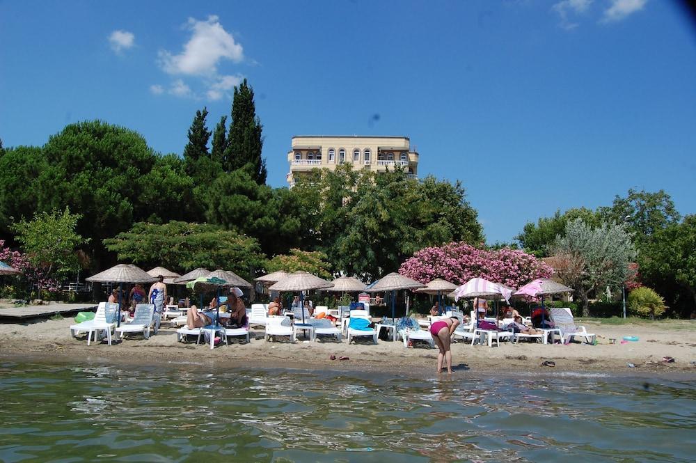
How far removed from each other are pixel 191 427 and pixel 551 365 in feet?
30.0

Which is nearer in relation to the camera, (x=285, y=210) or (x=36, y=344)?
(x=36, y=344)

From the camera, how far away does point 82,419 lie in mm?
8078

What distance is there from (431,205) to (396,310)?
7.79m

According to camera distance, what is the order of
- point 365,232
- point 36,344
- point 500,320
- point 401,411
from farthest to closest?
point 365,232 > point 500,320 > point 36,344 > point 401,411

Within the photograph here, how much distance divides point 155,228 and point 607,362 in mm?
18155

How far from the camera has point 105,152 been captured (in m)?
29.0

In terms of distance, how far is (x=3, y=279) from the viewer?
80.2 feet

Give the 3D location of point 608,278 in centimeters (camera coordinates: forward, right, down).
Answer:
(2986, 1426, 255)

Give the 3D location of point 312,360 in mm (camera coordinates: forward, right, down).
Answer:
(13688, -899, 3230)

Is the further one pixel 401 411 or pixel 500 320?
pixel 500 320

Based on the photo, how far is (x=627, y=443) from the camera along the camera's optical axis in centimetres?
772

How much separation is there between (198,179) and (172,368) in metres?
24.2

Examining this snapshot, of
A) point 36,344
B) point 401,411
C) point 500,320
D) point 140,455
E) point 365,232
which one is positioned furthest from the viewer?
point 365,232

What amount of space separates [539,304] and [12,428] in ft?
78.3

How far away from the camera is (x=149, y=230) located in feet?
77.9

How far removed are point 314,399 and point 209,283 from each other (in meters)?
6.57

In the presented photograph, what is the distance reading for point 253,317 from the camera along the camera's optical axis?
17.0m

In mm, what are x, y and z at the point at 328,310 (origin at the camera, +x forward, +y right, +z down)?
(20781, -755, 2995)

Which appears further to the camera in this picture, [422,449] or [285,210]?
[285,210]

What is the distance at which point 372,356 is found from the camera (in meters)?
14.0

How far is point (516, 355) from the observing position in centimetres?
1422

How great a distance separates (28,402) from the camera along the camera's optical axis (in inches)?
352
